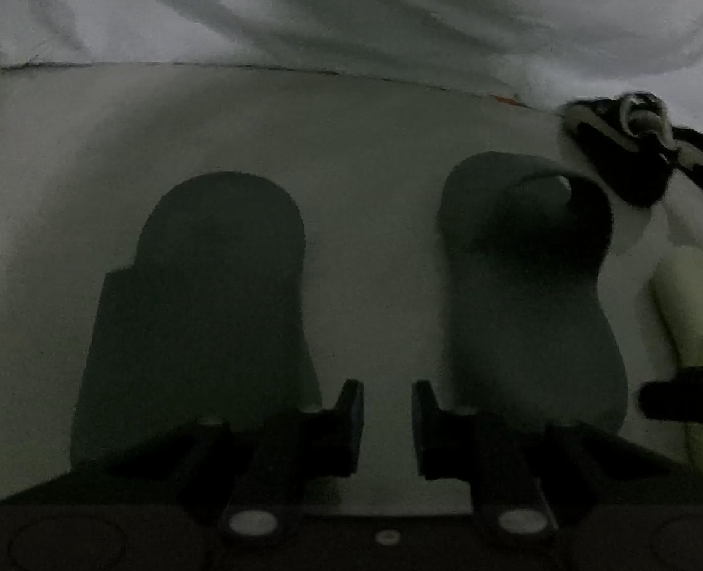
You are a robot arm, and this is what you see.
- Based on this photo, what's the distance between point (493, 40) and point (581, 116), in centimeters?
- 15.4 cm or so.
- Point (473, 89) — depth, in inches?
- I'd say 21.6 in.
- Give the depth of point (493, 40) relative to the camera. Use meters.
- About 0.514 m from the camera.
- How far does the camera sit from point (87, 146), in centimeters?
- Approximately 39.0 cm.
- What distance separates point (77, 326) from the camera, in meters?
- 0.254 m from the camera.
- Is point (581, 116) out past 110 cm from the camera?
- No
